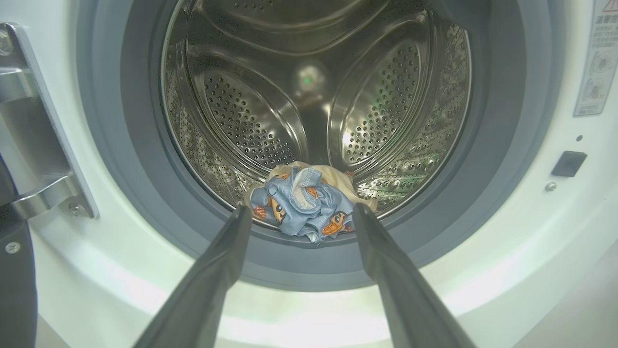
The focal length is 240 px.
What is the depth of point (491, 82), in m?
0.178
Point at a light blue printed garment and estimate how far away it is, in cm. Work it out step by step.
Position in the image: (297, 202)
Edges: (269, 180), (343, 230)
Apparent span = √((343 − 269)² + (230 − 180)²) = 89 px
Real span ≈ 11.0 cm
Distance from the camera = focal length × real span / apparent span = 240 × 11.0 / 89 = 29.7 cm
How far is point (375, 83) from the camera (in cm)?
49.1
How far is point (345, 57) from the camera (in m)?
0.467
